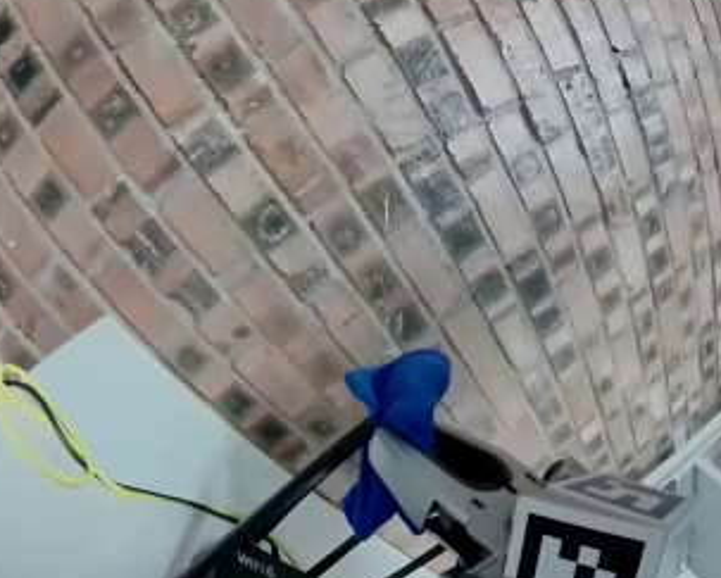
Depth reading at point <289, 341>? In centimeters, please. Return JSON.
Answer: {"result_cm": 48.4}
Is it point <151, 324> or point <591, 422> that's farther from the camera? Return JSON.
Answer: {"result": "point <591, 422>"}
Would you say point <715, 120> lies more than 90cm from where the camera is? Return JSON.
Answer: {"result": false}
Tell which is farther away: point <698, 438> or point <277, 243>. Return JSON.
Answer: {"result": "point <698, 438>"}
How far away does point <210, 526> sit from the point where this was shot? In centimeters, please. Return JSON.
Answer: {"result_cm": 31.7}
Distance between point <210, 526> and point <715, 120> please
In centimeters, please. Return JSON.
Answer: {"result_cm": 101.2}
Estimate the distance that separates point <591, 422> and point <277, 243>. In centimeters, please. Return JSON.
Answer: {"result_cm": 65.7}
